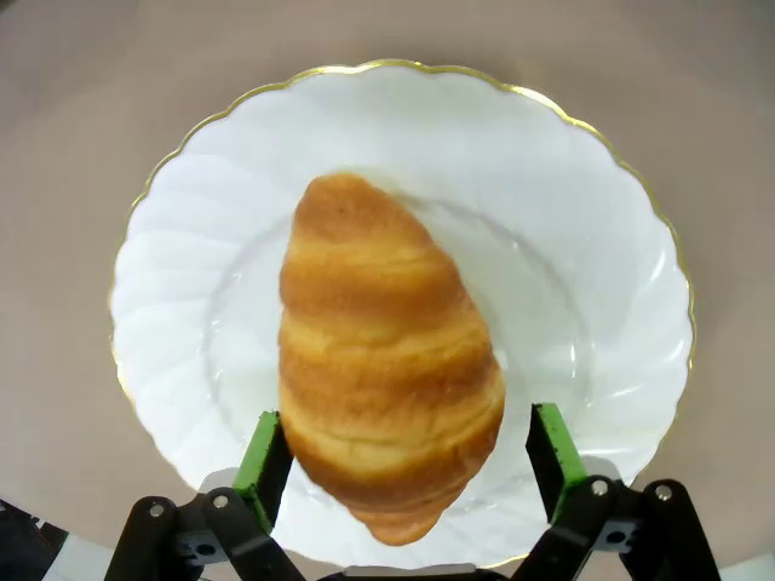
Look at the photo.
Tell me if the bread located at column 385, row 351 would slide into a 3 cm opening without touching the sides. Yes or no? Answer: No
If I'm looking through this camera, how far away is the plate located at column 183, row 182? Use centimetres. No need to be exact. Answer: 12
